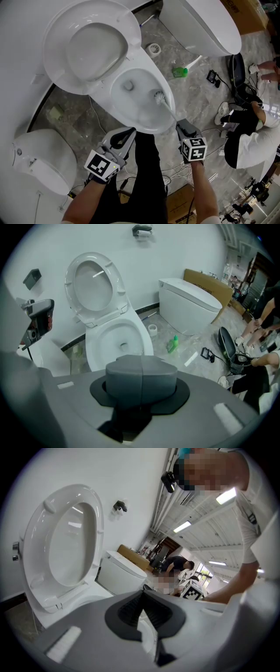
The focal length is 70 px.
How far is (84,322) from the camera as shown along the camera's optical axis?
1.175ft

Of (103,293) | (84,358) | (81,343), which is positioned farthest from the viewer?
(81,343)

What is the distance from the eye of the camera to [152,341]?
74.2 cm

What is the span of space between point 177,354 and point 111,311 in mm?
721

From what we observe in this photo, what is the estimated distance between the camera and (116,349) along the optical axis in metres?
0.544

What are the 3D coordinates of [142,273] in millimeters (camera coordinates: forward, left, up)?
(612, -31, 709)

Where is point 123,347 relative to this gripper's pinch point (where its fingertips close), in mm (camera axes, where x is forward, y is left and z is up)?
(491, 147, -72)

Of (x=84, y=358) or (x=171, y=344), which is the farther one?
(x=84, y=358)

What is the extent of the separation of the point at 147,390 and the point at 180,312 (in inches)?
28.03

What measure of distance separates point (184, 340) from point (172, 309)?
38.7cm

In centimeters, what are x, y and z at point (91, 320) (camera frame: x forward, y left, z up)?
(38.0, 32.5, 9.2)

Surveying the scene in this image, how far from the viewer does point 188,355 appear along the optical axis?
0.592 meters

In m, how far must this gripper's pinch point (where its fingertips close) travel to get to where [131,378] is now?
0.058

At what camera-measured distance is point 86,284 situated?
27.9 centimetres

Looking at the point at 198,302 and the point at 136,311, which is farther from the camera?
the point at 136,311

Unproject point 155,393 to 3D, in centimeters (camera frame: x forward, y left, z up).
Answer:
(5.0, -1.4, -5.7)

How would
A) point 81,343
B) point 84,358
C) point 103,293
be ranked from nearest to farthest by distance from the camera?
point 103,293
point 84,358
point 81,343

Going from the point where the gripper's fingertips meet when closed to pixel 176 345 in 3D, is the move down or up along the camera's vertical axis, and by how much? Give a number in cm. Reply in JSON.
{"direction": "down", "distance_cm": 4.3}

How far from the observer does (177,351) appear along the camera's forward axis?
2.091 ft

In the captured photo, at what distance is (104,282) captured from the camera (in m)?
0.322

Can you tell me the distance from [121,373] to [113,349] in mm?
520

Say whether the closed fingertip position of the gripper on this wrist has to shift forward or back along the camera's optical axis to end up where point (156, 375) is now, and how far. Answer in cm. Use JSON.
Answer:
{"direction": "back", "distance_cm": 5.6}

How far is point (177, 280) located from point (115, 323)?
83.5 centimetres

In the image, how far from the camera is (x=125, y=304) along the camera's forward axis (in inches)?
16.52

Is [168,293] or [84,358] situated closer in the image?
[168,293]

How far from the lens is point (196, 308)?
0.409 m

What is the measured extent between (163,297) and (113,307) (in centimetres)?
59.6
